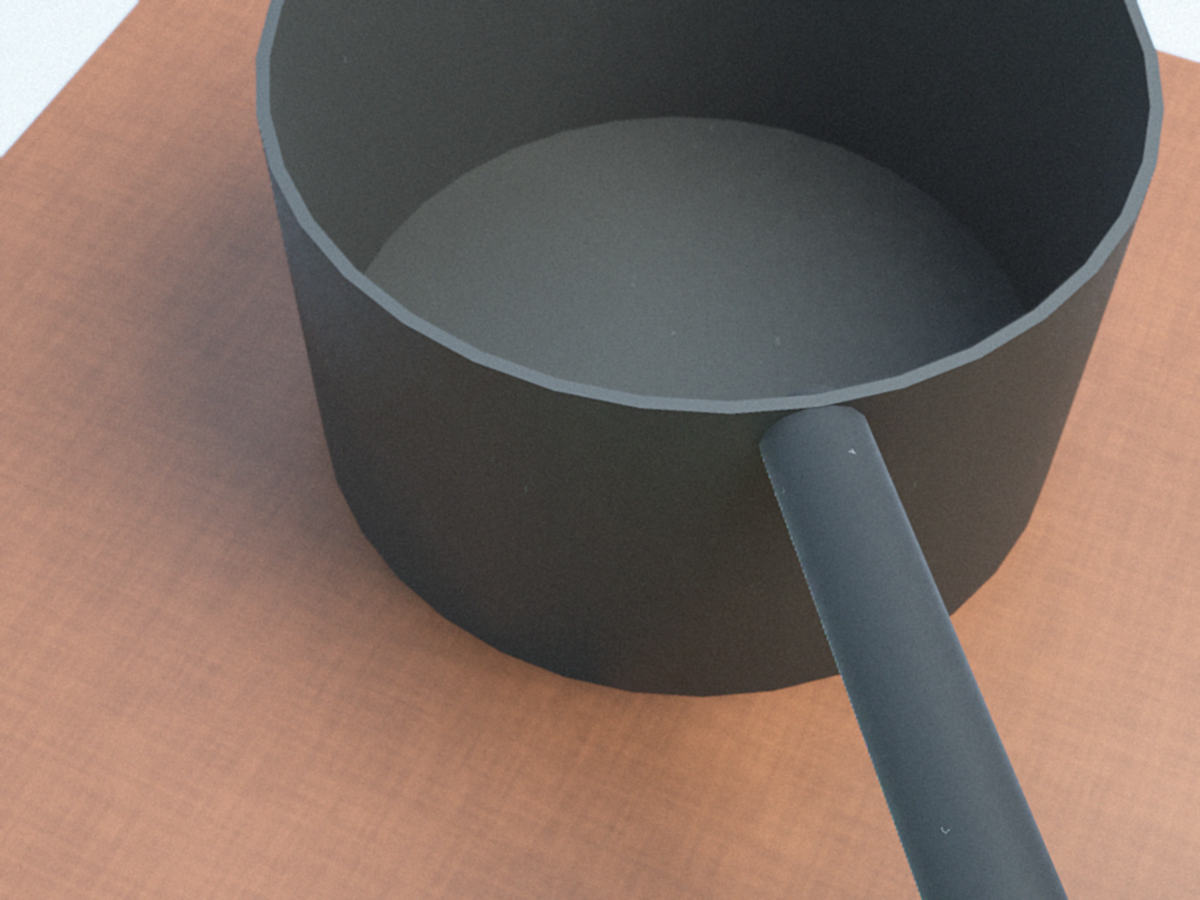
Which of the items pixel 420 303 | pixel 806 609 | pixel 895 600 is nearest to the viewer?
pixel 895 600

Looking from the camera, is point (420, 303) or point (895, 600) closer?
point (895, 600)

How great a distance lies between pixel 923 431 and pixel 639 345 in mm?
145

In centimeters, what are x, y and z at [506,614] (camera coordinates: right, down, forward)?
(-2.2, 3.8, 48.8)

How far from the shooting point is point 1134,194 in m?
0.438

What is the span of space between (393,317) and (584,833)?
0.133 meters

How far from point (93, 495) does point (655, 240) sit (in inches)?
6.58

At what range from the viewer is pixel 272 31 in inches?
18.36

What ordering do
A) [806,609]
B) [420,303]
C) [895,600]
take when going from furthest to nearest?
[420,303] > [806,609] > [895,600]

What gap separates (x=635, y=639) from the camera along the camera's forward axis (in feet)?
1.565

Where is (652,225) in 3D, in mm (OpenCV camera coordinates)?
(15, -63, 582)

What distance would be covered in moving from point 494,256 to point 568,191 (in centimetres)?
3.2

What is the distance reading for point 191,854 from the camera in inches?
18.60

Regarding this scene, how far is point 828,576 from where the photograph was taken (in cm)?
37.8

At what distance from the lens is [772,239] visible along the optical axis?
1.900 ft

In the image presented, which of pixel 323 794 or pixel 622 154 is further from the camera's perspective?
pixel 622 154

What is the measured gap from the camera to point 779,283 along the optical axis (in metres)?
0.570

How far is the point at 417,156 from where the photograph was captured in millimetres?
572

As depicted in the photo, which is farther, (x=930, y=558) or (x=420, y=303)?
(x=420, y=303)

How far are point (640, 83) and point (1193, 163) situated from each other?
162 millimetres

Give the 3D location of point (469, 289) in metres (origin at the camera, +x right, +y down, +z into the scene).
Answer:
(-0.036, -0.044, 0.568)

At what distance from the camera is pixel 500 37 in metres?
0.565

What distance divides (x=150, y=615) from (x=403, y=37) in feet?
0.527
